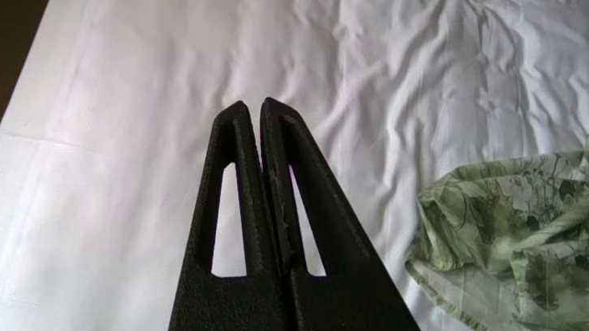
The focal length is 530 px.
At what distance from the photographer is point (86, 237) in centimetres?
49.5

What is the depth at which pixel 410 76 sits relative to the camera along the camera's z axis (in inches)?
26.32

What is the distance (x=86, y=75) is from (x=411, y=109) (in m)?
0.39

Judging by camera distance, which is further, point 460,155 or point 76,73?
point 460,155

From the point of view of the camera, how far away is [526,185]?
61.5 centimetres

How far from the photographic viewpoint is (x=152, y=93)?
1.870 ft

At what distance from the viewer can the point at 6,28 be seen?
1.20m

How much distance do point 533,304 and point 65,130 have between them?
19.81 inches

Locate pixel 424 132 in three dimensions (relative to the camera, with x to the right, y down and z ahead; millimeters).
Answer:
(150, -40, 646)

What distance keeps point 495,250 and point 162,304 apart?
35.3cm

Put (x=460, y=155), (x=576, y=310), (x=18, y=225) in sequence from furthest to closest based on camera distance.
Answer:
(x=460, y=155), (x=576, y=310), (x=18, y=225)

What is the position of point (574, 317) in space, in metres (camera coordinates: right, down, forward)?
(0.267, 0.148, 0.558)

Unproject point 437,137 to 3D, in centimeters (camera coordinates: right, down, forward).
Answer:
(16.5, -3.4, 64.8)

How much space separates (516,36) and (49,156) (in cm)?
61.5

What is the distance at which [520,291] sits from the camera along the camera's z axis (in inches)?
21.61

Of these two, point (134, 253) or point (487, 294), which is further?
point (487, 294)

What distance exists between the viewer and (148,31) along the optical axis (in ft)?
1.96

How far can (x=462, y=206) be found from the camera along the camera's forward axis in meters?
0.58

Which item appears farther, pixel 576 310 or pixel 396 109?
pixel 396 109

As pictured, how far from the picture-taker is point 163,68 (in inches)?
23.01

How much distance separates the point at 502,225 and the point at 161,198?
0.37 metres

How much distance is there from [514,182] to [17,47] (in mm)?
1138

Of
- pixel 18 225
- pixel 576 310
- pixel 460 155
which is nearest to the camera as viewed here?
pixel 18 225
